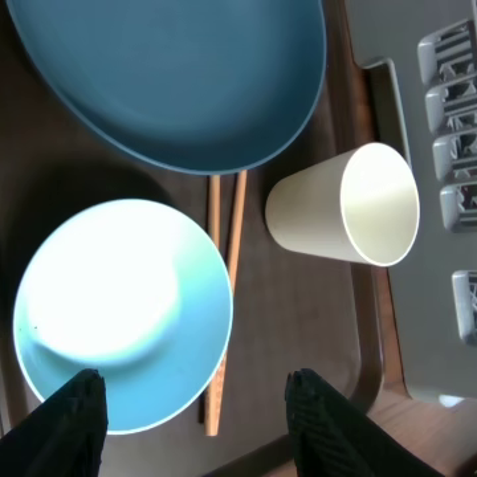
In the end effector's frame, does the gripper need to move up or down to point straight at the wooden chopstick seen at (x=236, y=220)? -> Move down.
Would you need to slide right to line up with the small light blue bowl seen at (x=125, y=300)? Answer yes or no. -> no
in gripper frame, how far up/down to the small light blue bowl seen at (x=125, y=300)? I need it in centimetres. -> It's 7.6 centimetres down in the gripper's frame.
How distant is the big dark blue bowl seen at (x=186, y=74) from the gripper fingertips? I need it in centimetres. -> 24.1 centimetres.
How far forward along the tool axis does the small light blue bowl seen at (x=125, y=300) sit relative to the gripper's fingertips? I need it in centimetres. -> About 14.8 centimetres.
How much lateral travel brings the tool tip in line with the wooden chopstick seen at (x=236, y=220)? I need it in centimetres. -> Should be 3.0 centimetres right.
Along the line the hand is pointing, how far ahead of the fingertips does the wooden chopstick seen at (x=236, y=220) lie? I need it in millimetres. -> 210 millimetres.
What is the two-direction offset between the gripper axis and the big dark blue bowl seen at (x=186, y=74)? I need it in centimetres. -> Move 0.5 centimetres left and 4.4 centimetres up.
